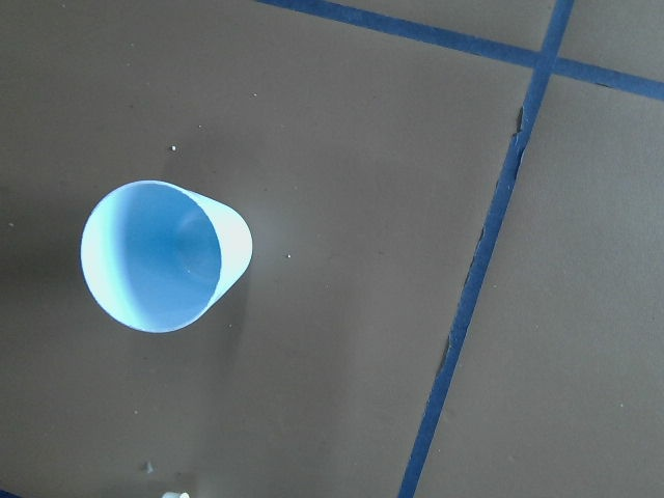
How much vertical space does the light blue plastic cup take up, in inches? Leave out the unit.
3.1
